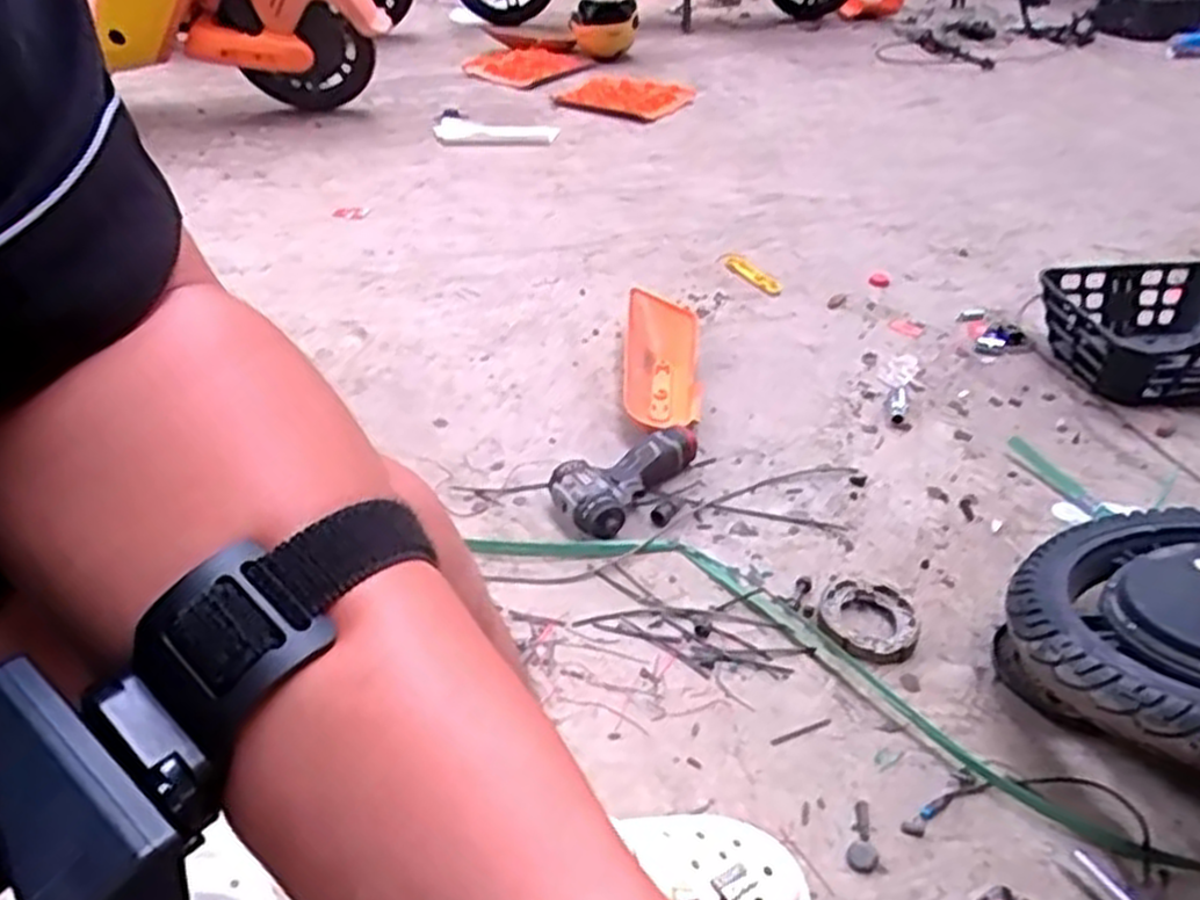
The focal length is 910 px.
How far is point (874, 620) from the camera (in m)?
0.963
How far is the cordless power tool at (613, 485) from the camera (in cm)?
114.0
